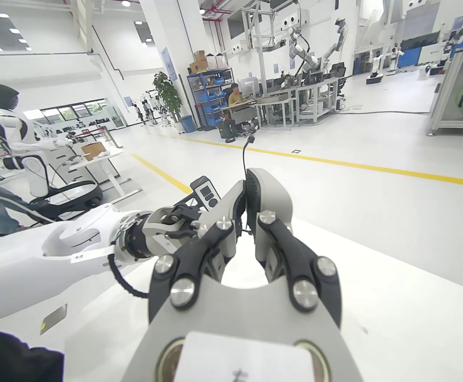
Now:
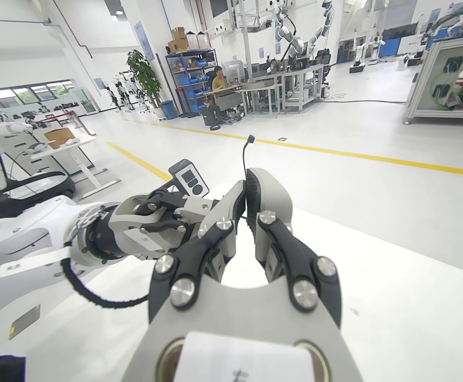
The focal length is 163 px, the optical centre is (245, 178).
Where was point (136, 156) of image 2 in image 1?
[157, 167]
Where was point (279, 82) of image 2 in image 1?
[293, 96]
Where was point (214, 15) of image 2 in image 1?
[232, 37]
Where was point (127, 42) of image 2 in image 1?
[154, 65]
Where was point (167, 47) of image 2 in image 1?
[188, 68]
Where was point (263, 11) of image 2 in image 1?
[278, 30]
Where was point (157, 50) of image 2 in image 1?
[180, 71]
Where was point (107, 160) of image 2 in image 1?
[132, 171]
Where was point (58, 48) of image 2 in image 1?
[95, 72]
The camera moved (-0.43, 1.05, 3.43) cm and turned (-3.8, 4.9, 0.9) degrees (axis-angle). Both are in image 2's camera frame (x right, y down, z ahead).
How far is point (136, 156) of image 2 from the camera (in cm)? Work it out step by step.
Match in image 1: (157, 167)
Lens distortion: small
With the camera's turn undone = (157, 167) rotated by (3.8, -4.9, -0.9) degrees = (137, 157)
Shift in x = 137 − 136 = 1 px, too small to triangulate
Depth ≈ 309.3 cm
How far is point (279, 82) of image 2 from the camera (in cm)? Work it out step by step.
Match in image 1: (293, 96)
Lens distortion: small
With the camera's turn undone = (293, 96) rotated by (3.8, -4.9, -0.9) degrees = (278, 83)
Shift in x = 278 − 279 = -1 px, too small to triangulate
Depth ≈ 370.4 cm
